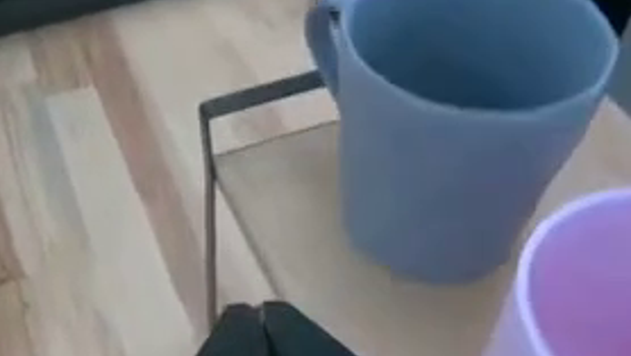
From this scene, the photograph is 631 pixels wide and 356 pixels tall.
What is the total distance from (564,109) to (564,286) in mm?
53

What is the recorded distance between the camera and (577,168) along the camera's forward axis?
14.28 inches

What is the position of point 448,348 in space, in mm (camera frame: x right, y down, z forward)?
(49, 65, 291)

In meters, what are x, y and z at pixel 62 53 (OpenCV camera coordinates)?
(-0.231, -0.115, 0.646)

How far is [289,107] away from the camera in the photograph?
0.61 meters

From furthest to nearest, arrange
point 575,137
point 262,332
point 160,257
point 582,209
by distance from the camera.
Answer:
point 160,257
point 575,137
point 582,209
point 262,332

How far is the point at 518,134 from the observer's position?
9.44 inches

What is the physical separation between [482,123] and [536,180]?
0.04 metres

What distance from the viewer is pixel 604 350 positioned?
25.3 cm

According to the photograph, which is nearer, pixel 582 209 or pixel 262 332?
pixel 262 332

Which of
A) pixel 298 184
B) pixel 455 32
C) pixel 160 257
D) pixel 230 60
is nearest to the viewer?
pixel 455 32

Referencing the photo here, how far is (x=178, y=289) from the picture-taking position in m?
0.48

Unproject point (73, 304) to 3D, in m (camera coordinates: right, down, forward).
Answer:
(-0.158, 0.083, 0.461)

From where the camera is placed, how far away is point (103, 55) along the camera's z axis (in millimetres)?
645

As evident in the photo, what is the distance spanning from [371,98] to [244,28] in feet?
1.48

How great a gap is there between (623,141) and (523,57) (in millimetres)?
103

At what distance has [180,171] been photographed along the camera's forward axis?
1.808ft

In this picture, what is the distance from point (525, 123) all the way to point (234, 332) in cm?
16.5

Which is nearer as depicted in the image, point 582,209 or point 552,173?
point 582,209

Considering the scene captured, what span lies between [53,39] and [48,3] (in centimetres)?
4.1

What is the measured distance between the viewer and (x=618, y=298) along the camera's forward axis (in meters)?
0.24

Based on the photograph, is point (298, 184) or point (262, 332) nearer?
point (262, 332)

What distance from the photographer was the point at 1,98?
1.967 ft
